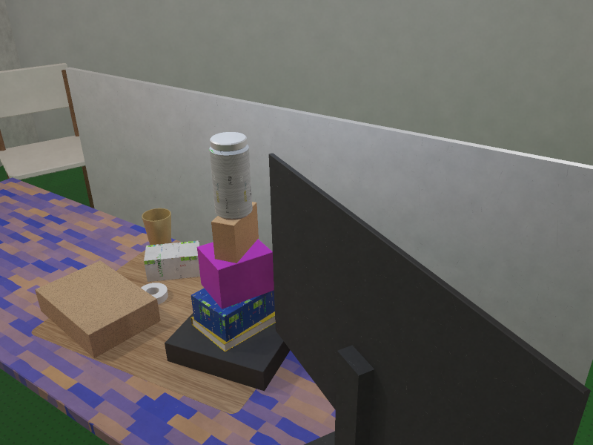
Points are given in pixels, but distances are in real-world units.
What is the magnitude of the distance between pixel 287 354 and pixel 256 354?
9.3cm

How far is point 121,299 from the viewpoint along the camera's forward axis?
1249 mm

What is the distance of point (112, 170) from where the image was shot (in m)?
2.21

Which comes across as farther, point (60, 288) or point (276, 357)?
point (60, 288)

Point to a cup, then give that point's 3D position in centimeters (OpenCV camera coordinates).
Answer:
(158, 228), at (-37.4, 1.5, 149.3)

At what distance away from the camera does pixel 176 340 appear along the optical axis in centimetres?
114.4

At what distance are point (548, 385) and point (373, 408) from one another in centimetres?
34.3

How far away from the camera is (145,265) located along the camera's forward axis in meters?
1.40

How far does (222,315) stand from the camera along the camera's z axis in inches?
42.47

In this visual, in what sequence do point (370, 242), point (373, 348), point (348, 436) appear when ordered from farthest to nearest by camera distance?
point (348, 436), point (373, 348), point (370, 242)

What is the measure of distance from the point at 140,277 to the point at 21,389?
931mm

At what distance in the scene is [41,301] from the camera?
1288mm

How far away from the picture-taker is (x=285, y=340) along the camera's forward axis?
3.406ft

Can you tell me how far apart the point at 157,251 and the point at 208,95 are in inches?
22.70

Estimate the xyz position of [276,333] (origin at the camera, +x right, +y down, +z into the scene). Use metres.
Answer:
(-0.043, 0.233, 1.159)

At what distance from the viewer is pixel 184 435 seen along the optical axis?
992 mm

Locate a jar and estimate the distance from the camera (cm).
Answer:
[230, 175], 99.9 cm

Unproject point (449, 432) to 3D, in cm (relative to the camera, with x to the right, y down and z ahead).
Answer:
(17.1, 23.4, 61.6)

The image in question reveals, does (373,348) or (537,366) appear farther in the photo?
(373,348)

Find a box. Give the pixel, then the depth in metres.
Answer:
(98, 307), 1.223 metres
